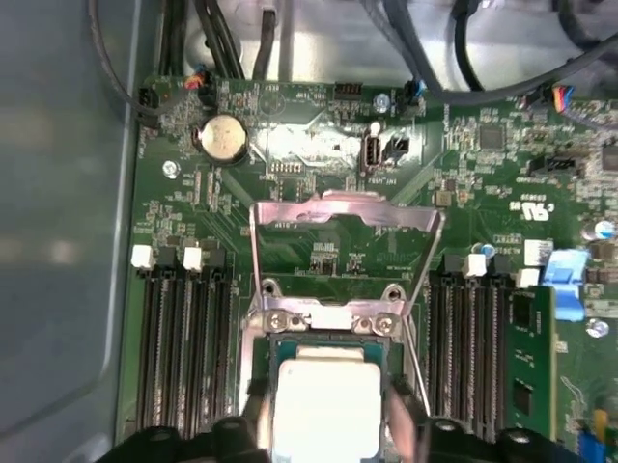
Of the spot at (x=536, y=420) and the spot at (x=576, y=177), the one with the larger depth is the spot at (x=576, y=177).
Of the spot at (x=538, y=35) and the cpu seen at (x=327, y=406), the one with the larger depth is the spot at (x=538, y=35).
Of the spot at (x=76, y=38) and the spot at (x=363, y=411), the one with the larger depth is the spot at (x=363, y=411).
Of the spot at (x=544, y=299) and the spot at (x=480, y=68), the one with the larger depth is the spot at (x=480, y=68).
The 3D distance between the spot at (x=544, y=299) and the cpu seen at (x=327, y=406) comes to nine centimetres.
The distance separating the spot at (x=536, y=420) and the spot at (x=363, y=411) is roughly six centimetres.
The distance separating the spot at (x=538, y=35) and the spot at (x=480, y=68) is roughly four centimetres.
